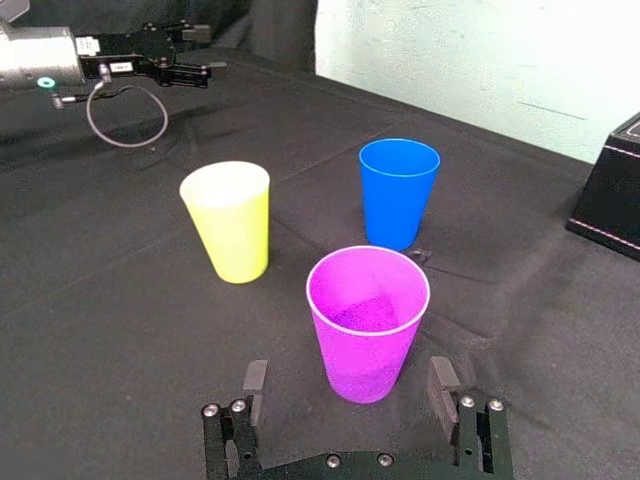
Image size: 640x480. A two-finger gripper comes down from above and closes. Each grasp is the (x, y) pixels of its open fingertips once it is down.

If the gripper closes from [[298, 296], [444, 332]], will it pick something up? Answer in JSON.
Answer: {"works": true}

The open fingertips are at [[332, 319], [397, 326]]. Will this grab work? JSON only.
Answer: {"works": false, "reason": "too_narrow"}

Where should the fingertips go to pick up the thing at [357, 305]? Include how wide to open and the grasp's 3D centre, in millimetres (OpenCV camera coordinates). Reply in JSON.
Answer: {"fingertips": [[291, 314], [440, 329]], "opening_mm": 84, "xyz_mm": [23, 43, 222]}

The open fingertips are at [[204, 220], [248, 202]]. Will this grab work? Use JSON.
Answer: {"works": false, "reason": "too_narrow"}

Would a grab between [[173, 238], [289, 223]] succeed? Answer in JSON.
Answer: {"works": true}

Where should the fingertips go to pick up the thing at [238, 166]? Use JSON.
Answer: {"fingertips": [[174, 224], [285, 204]]}

